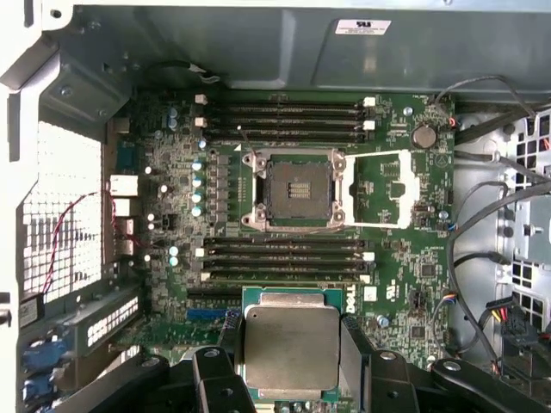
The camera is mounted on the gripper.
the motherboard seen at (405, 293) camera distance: 31.8 centimeters
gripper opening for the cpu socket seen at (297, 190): 8.1 centimeters
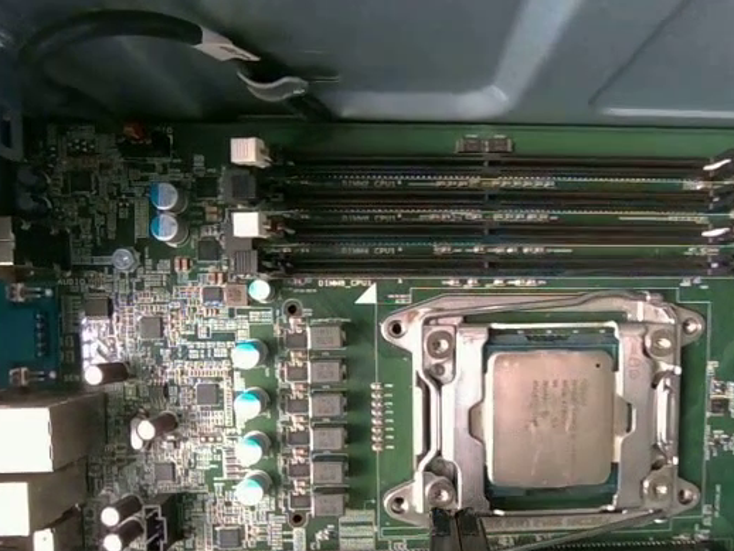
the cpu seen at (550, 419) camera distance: 17.5 centimeters
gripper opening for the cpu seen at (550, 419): 4.2 centimeters
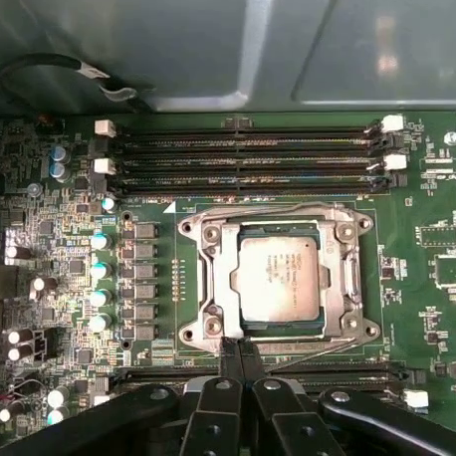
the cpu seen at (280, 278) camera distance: 20.3 centimeters
